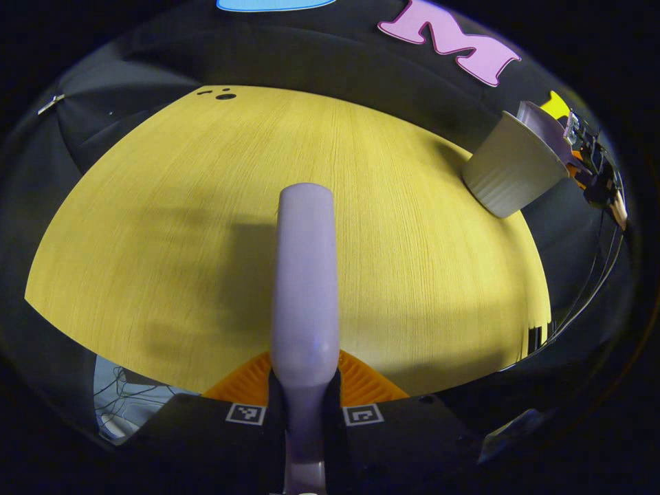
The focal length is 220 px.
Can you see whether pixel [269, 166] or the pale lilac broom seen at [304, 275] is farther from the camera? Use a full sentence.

Ranking pixel [269, 166] and the pale lilac broom seen at [304, 275] by depth, the farther comes out as pixel [269, 166].

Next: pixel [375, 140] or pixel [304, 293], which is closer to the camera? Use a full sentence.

Between pixel [375, 140] and pixel [304, 293], the one more in the foreground is pixel [304, 293].

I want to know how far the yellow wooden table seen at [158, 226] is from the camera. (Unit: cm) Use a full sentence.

The photo places the yellow wooden table seen at [158, 226] at a depth of 21.1 centimetres.

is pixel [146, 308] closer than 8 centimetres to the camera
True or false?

false

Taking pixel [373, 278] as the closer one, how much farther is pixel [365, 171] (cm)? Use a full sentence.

From the camera, pixel [365, 171] is more distant than pixel [373, 278] by 9.5 centimetres.

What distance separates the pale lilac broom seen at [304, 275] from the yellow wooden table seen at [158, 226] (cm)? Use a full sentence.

Taking depth into account, the pale lilac broom seen at [304, 275] and the yellow wooden table seen at [158, 226] are 22.5 centimetres apart.

